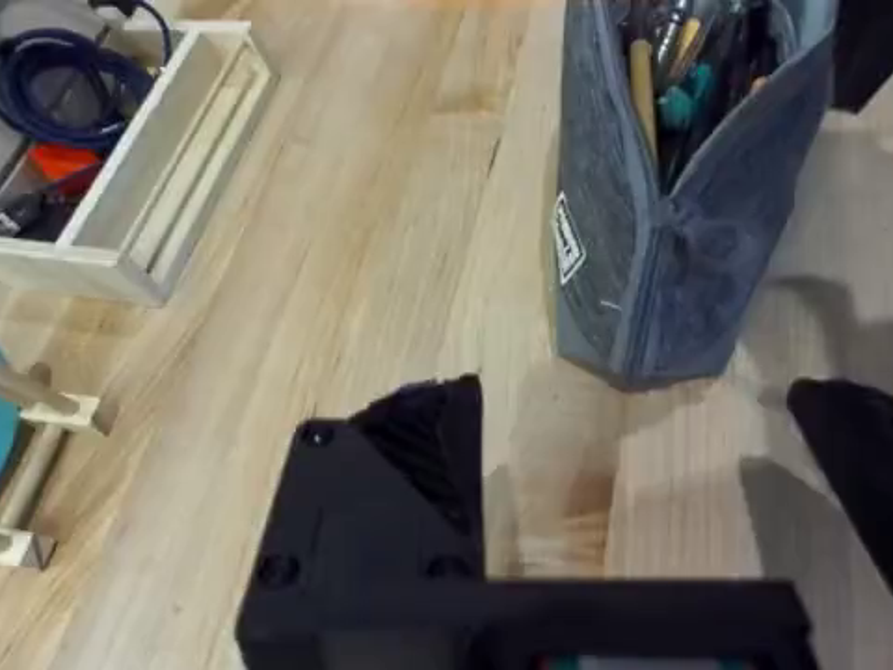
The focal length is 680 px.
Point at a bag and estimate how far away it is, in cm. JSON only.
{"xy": [661, 252], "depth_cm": 24.6}
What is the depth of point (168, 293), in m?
0.379
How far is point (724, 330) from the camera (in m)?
0.283
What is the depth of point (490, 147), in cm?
39.0
